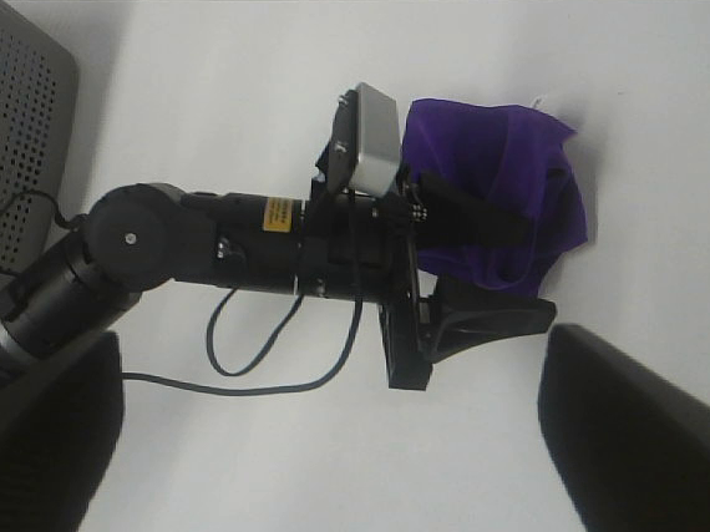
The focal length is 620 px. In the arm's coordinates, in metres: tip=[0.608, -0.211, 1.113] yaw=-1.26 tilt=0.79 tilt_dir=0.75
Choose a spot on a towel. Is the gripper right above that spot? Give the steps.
Towel: pixel (498, 178)
Going straight down, the gripper lands at: (518, 413)
Error right in the picture ≈ 0.005 m (measured parallel to the ground, though from here the point appears left of the landing spot)
Error up in the picture ≈ 0.171 m
Picture right, in the arm's axes = (cos(yaw), sin(yaw)) = (cos(-1.26), sin(-1.26)) = (0.306, -0.952)
Picture up, in the arm's axes = (-sin(yaw), cos(yaw)) = (0.952, 0.306)
Move = error right * picture right + error up * picture up = 0.005 * (0.306, -0.952) + 0.171 * (0.952, 0.306) = (0.164, 0.048) m
New position = tip + move = (0.608, -0.211) + (0.164, 0.048) = (0.772, -0.163) m
Length of the move = sqrt(0.164^2 + 0.048^2) = 0.171 m
Lined up (within 0.02 m)? 0.171 >= 0.02, so no
